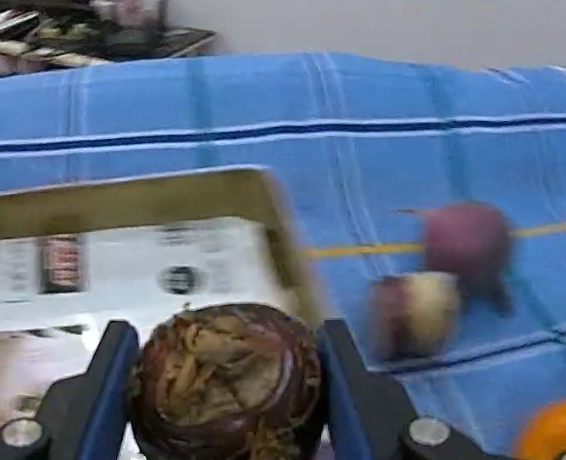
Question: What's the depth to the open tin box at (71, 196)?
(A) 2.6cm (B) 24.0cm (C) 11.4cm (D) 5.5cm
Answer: B

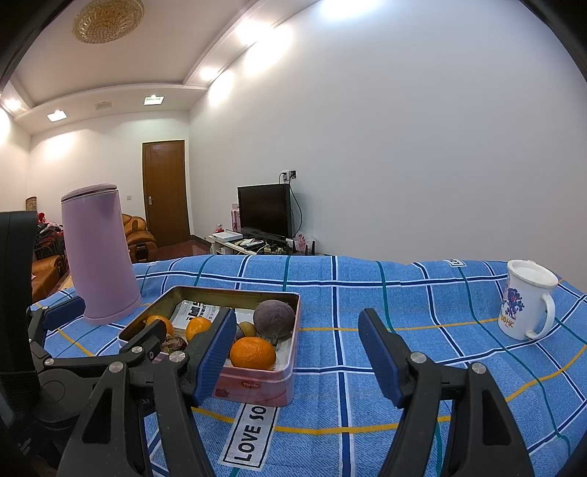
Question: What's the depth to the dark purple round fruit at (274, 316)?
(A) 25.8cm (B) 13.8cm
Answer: A

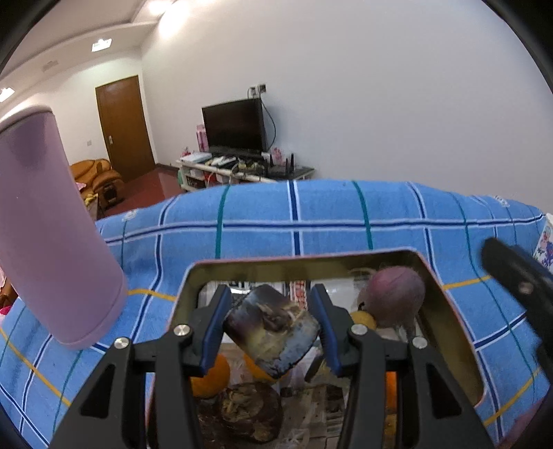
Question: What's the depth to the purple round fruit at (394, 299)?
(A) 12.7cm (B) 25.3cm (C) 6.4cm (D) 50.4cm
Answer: A

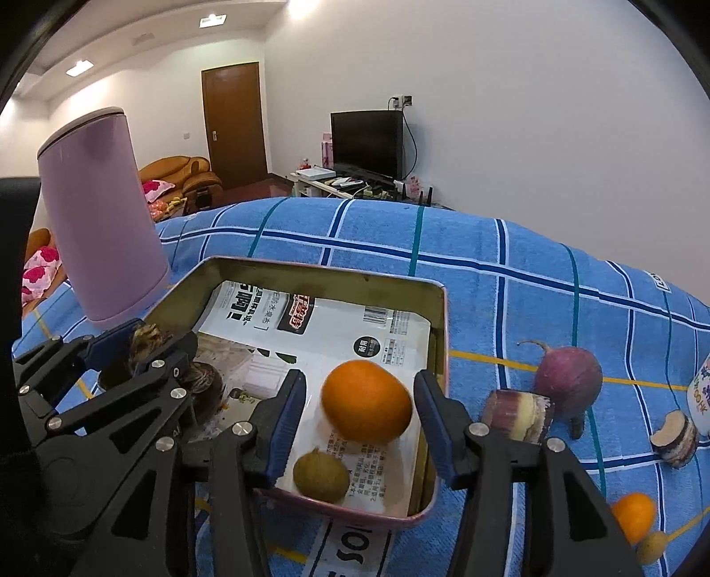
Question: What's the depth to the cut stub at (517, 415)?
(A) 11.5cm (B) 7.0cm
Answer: A

